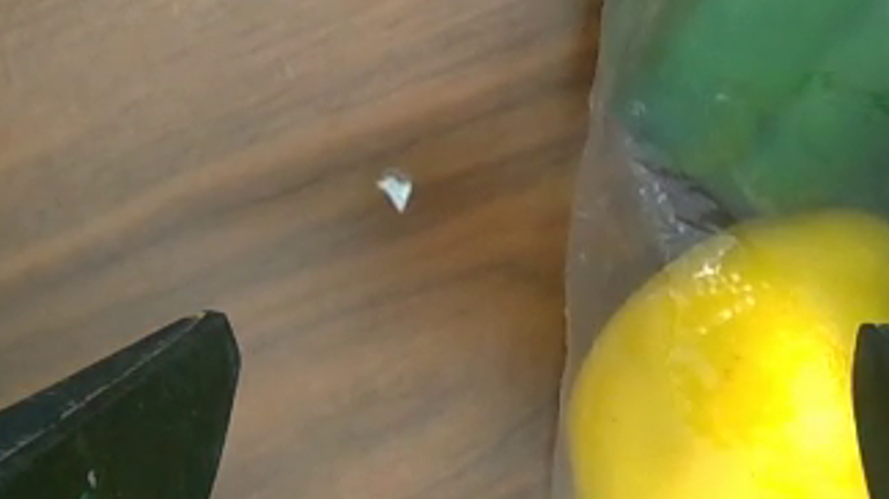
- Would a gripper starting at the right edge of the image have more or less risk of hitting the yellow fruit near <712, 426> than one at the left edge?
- More
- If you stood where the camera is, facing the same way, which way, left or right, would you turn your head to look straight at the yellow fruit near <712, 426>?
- Right
